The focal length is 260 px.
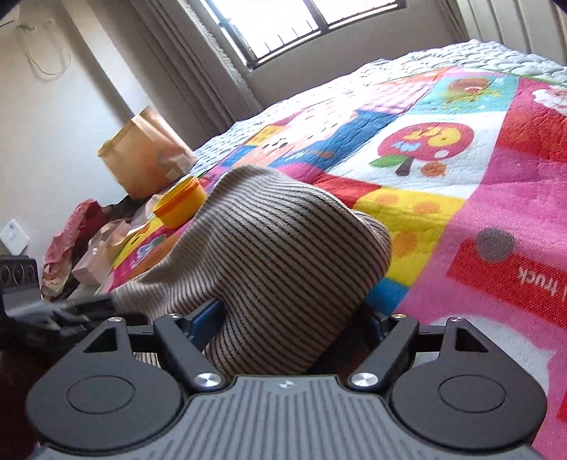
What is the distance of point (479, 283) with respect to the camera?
12.5cm

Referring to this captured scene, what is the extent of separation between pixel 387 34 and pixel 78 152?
2.200 m

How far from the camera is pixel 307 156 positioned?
381 mm

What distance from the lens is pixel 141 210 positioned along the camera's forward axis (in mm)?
987

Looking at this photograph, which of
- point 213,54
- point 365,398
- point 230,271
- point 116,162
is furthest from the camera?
point 213,54

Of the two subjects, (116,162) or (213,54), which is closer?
(116,162)

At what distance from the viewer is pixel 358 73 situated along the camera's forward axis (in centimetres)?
89.7

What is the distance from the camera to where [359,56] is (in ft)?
5.261

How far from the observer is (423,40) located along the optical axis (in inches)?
52.83

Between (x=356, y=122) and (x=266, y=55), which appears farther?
(x=266, y=55)

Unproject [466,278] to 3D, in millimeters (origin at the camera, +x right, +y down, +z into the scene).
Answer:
(112, 29, 133)

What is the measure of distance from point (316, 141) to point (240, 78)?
1.889 metres

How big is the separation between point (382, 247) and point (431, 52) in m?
1.051

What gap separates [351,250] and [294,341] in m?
0.049

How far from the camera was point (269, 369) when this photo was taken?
0.364 feet

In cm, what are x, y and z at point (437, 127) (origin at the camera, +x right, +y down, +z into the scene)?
(20.6, -14.0, 29.5)

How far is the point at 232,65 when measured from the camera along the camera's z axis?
6.075ft

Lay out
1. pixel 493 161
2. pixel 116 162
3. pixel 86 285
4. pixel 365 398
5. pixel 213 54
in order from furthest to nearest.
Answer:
pixel 213 54, pixel 116 162, pixel 86 285, pixel 493 161, pixel 365 398

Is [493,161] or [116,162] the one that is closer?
[493,161]

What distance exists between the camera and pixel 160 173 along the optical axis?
0.990 meters

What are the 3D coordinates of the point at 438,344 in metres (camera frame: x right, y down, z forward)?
(0.057, 0.041, 0.079)

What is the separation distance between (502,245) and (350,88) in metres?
0.758

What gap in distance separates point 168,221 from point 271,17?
2017mm
